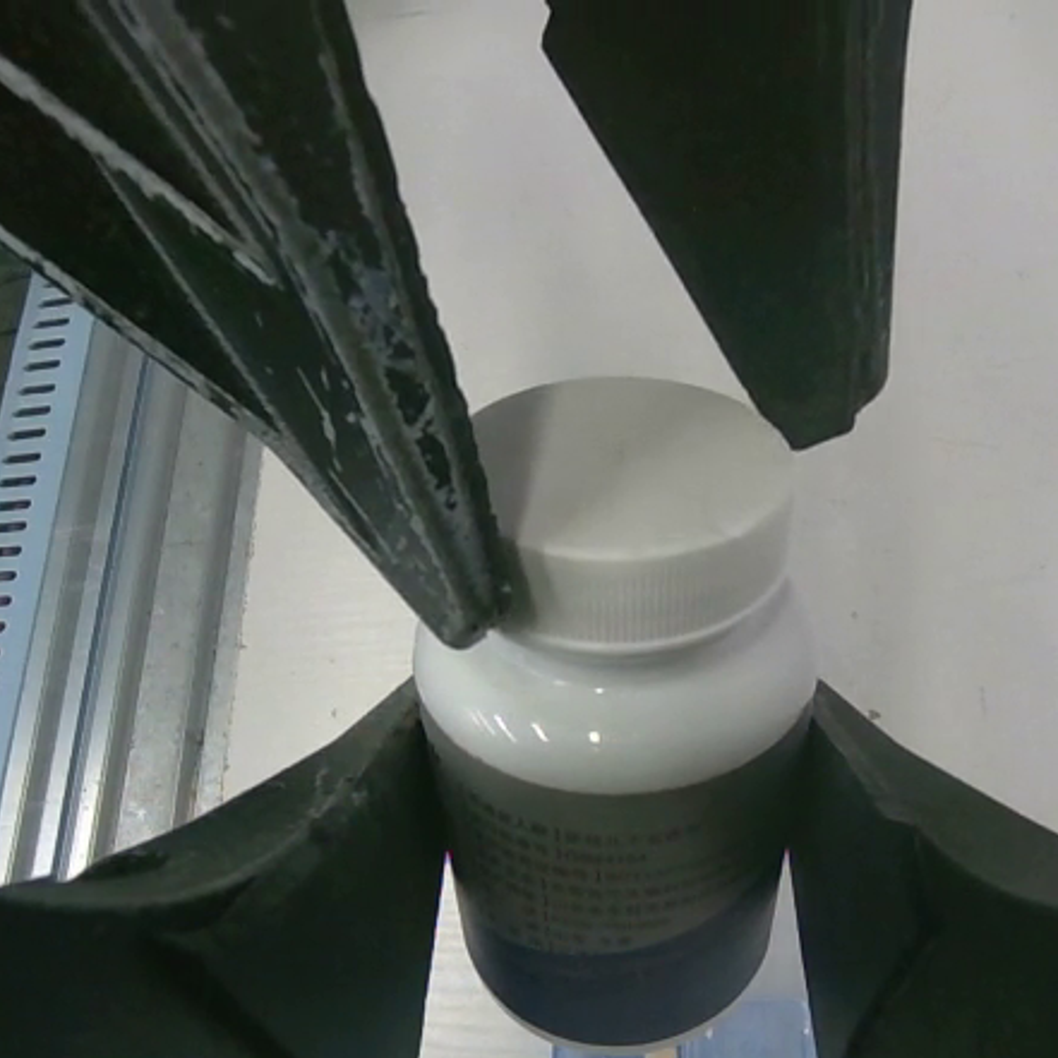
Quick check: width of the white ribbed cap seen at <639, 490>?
It measures about 3.1 cm.

